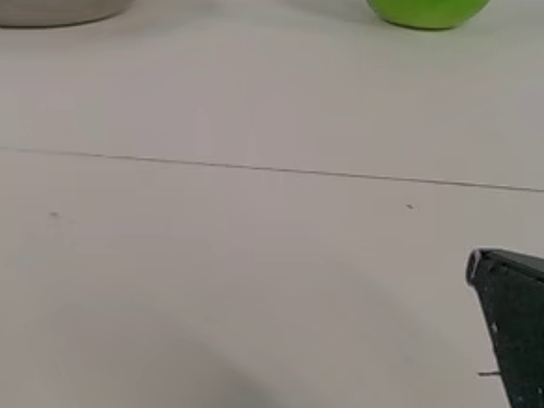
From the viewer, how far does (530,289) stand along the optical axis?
9.3 cm

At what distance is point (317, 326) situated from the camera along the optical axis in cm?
17.3

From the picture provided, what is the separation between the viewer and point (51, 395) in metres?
0.142

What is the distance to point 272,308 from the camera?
0.179 meters

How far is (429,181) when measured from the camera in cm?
25.6

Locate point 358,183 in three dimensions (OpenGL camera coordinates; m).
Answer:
(0.028, 0.007, -0.251)

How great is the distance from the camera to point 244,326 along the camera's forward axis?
17.1 centimetres

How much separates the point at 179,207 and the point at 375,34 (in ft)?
0.769

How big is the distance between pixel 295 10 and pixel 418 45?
0.290 feet

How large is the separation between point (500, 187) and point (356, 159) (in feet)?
0.160

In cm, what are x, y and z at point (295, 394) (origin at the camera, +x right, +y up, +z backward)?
(0.4, -3.9, -15.2)

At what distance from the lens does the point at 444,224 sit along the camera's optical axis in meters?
0.228

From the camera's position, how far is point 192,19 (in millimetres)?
429

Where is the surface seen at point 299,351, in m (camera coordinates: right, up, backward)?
(0.006, -0.033, -0.164)

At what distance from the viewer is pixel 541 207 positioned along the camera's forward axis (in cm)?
24.3
